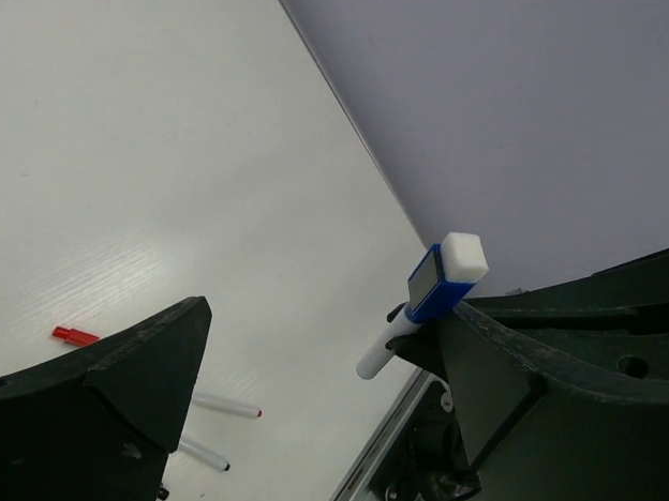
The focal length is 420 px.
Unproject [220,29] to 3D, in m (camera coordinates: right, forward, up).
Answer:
(-0.153, 0.565, 0.297)

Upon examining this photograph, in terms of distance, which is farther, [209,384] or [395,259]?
[395,259]

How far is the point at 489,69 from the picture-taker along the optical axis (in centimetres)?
59.3

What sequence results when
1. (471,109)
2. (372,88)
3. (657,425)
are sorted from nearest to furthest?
(657,425) < (471,109) < (372,88)

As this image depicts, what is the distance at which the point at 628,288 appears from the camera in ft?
0.514

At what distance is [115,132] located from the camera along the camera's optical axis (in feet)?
1.417

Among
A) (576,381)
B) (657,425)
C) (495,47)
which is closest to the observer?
(657,425)

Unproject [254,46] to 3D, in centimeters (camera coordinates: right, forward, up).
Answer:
(-11.3, 59.7, 29.0)

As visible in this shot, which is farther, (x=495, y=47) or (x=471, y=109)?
(x=471, y=109)

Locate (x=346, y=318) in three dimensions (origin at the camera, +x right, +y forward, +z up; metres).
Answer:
(0.017, 0.570, -0.093)

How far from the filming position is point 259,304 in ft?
1.599

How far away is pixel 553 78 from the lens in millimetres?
555

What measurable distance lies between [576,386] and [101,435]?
0.289ft

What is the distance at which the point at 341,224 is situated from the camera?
613 millimetres

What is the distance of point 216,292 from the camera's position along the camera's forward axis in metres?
0.456

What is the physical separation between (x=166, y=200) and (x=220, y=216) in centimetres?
6.2

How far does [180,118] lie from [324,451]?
0.424 meters

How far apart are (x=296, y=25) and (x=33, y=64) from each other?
0.402m

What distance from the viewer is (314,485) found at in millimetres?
467

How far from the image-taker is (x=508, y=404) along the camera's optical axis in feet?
0.283

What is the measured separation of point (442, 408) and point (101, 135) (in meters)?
0.564

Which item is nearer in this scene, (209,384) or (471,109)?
(209,384)

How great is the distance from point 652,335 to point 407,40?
605 millimetres
